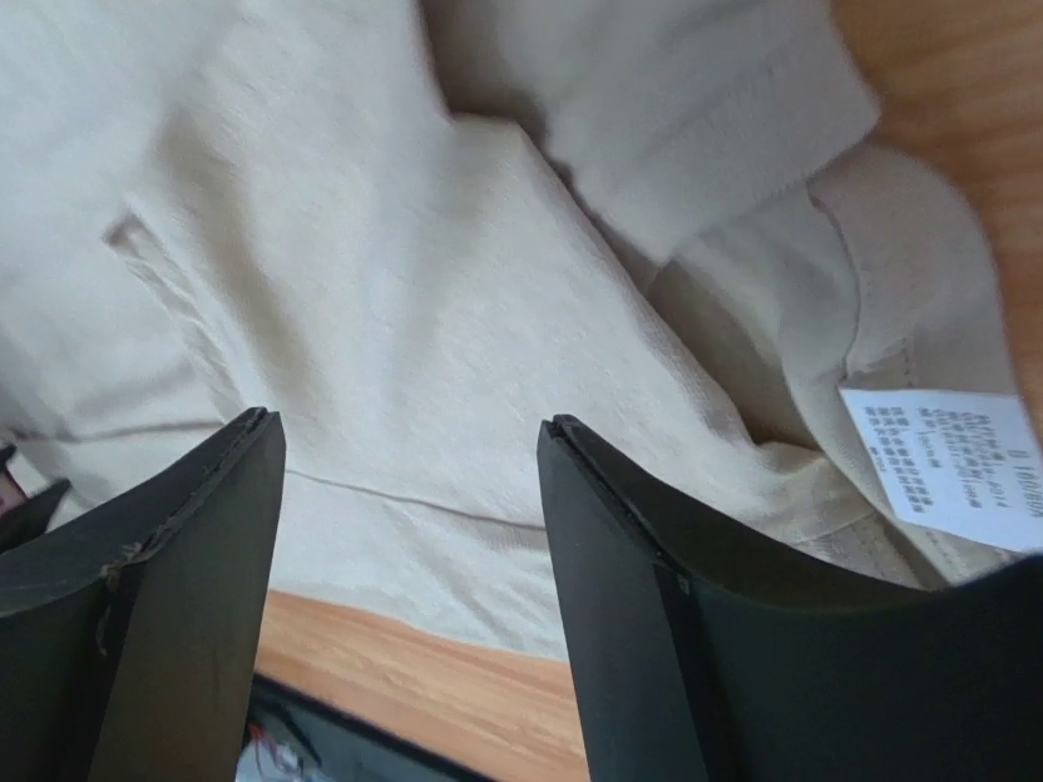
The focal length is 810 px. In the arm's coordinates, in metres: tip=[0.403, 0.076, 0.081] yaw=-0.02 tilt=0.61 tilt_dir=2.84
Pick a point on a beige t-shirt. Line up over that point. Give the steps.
Beige t-shirt: pixel (374, 256)
Spot straight below the gripper: (548, 265)
Gap right in the image: about -0.052 m
Gap up in the image: about -0.019 m
Image right, in the arm's axes = (cos(yaw), sin(yaw)) = (cos(-0.02), sin(-0.02)) = (1.000, -0.020)
Image up, in the arm's axes = (-sin(yaw), cos(yaw)) = (0.020, 1.000)
Move = gap right * image right + gap up * image up = -0.052 * (1.000, -0.020) + (-0.019) * (0.020, 1.000) = (-0.052, -0.018) m
Target = tip + move = (0.403, 0.076) + (-0.052, -0.018) = (0.351, 0.058) m
Distance to move = sqrt((-0.052)^2 + (-0.018)^2) = 0.055 m
Already lined up (within 0.02 m)? 0.055 >= 0.02, so no
